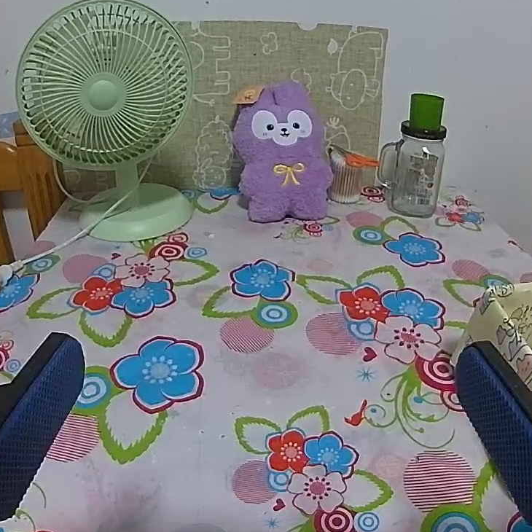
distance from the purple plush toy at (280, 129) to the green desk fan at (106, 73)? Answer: 28 cm
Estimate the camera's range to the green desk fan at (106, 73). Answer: 47 cm
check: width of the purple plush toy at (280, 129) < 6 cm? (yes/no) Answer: no
